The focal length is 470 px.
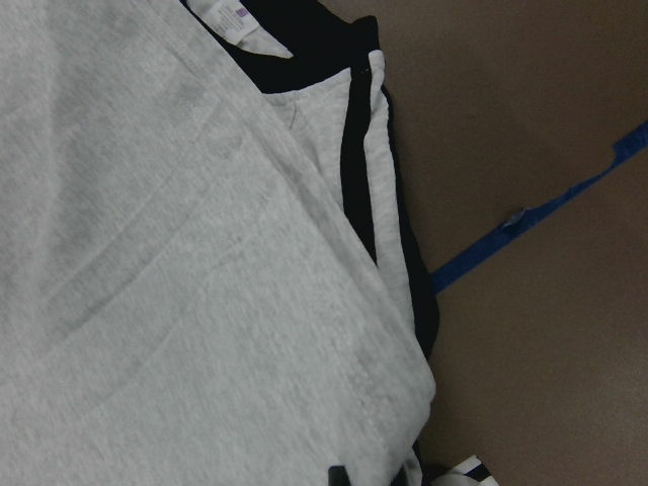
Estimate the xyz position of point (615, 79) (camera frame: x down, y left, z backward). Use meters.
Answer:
(-0.083, -0.148, -0.238)

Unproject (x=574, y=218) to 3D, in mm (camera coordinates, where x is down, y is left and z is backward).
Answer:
(-12, -125, -234)

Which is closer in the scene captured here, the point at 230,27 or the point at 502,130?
the point at 502,130

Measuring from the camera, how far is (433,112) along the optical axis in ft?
0.812

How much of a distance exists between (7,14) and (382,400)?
0.292 m

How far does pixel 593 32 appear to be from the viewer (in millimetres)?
240

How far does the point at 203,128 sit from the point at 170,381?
0.423ft

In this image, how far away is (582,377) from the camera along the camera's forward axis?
0.752 feet

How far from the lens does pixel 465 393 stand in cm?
23.6

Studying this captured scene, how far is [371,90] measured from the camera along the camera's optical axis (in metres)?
0.247

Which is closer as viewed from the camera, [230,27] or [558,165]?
[558,165]

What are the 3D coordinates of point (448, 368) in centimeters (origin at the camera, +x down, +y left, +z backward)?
(6.4, -6.2, -23.8)

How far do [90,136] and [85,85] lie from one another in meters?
0.030

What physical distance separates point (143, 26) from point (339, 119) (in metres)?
0.125

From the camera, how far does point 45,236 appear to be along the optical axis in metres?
0.247

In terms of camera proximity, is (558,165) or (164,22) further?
(164,22)

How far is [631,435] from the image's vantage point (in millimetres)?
225

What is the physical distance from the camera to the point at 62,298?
0.244 metres

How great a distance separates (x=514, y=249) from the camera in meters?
0.236

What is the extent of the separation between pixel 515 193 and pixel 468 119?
46 mm

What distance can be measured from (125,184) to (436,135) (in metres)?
0.166
